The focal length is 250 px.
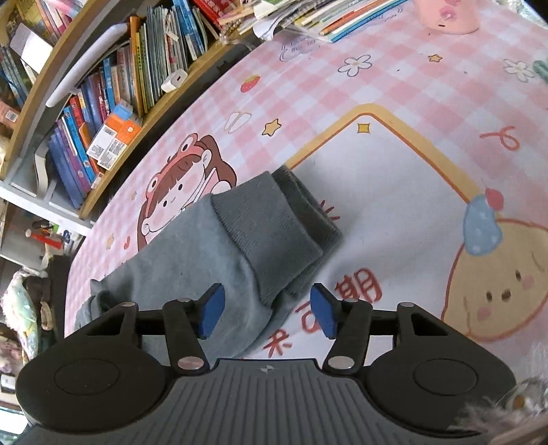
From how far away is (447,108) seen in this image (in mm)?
153

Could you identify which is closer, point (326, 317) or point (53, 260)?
point (326, 317)

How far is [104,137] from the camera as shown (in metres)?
0.462

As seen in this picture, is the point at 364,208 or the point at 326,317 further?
the point at 364,208

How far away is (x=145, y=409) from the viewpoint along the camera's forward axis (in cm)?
3.8

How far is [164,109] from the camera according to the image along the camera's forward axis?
1.528ft

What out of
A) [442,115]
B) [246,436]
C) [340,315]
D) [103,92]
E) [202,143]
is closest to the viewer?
[246,436]

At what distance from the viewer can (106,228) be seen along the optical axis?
0.502 meters

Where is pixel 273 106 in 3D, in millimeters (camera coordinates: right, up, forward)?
(10, 147, 286)

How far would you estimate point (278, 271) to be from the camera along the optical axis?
17.3cm

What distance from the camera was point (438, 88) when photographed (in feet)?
0.534

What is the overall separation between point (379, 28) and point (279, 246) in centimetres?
31.0

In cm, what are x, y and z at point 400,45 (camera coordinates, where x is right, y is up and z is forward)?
(15.3, 20.5, 20.2)

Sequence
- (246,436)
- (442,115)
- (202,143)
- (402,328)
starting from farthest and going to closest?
(202,143) > (442,115) > (402,328) > (246,436)

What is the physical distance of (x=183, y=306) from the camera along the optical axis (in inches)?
3.56

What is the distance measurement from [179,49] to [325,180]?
1.549ft

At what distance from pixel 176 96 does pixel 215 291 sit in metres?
0.475

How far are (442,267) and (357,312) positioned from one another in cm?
8.7

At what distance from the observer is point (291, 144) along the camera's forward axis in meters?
0.243

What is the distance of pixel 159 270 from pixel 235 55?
0.473 m

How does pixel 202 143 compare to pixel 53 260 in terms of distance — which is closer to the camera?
pixel 202 143

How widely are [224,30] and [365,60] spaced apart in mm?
340

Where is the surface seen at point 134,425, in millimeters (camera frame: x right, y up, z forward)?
(-25, -38, 33)
